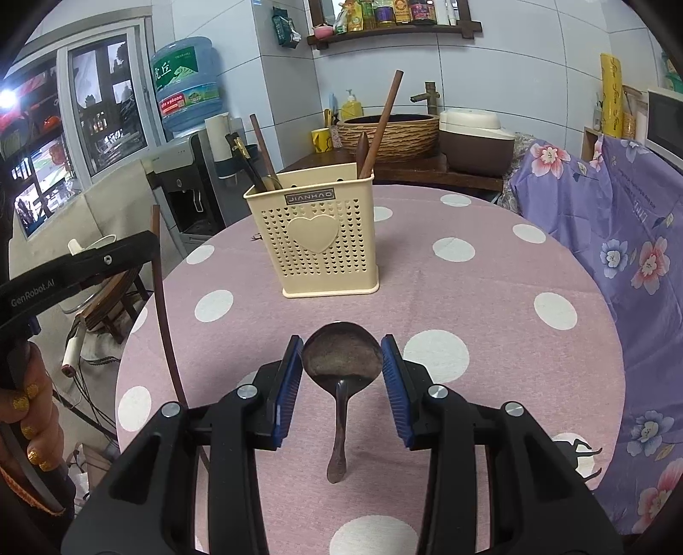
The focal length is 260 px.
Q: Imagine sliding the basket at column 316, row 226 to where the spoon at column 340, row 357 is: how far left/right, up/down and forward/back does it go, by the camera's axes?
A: 27 mm to the right, 92 mm down and 163 mm back
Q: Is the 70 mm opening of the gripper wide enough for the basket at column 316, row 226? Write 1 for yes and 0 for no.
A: 0
